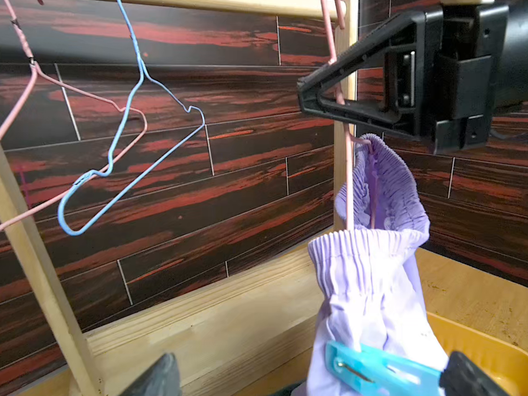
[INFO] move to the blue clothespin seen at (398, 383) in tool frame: right by 4cm / down by 2cm / forward by 1cm
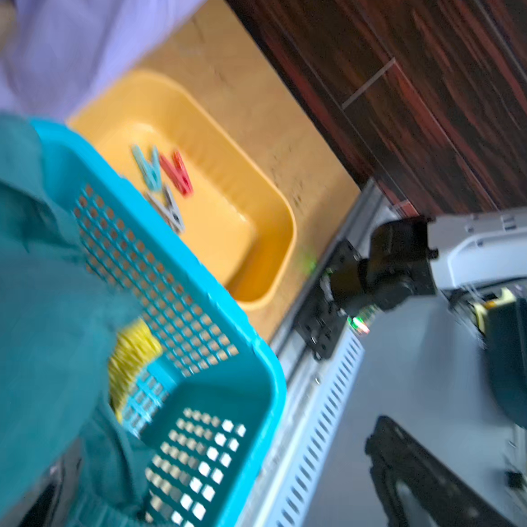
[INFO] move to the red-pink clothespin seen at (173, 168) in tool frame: left by 5cm / up by 2cm / forward by 30cm
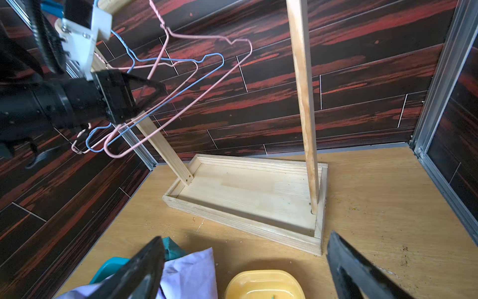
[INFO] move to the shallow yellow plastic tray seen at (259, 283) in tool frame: right by 4cm / down by 33cm / forward by 14cm
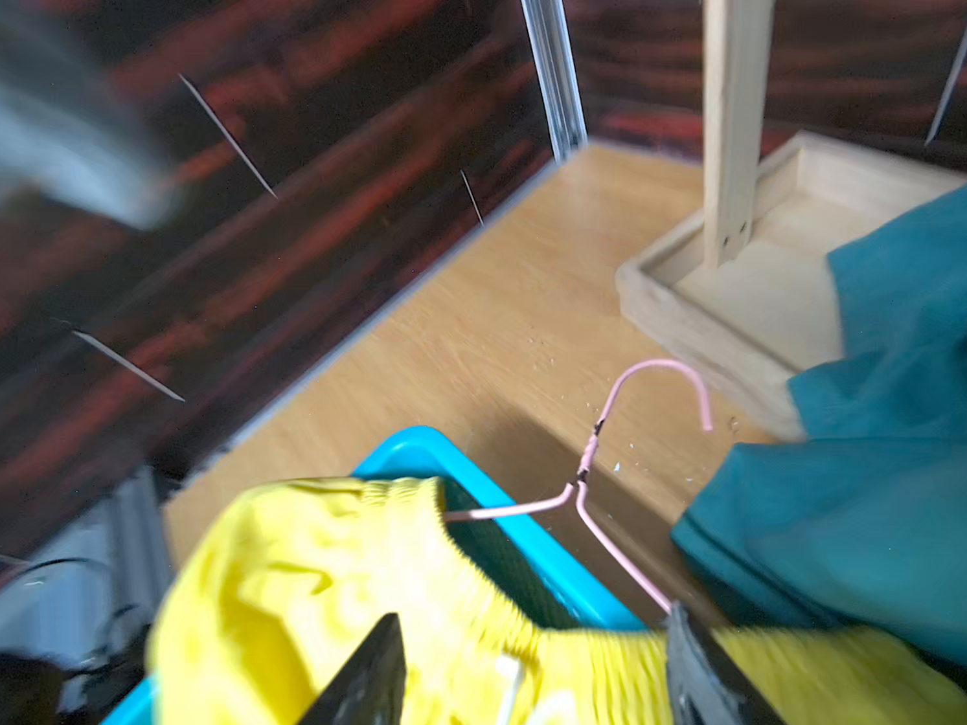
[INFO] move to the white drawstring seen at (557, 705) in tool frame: right by 1cm / down by 9cm / forward by 4cm
